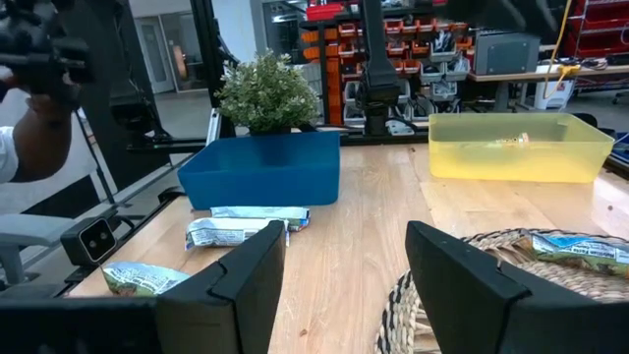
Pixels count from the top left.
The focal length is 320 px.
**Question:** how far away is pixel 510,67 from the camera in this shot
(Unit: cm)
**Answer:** 204.9

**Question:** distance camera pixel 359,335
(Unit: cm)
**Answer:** 26.4

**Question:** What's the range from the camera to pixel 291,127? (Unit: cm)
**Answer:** 63.1

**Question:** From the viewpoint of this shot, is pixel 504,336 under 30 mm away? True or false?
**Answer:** false

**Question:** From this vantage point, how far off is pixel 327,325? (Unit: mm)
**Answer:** 277

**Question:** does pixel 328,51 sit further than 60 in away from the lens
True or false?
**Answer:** true

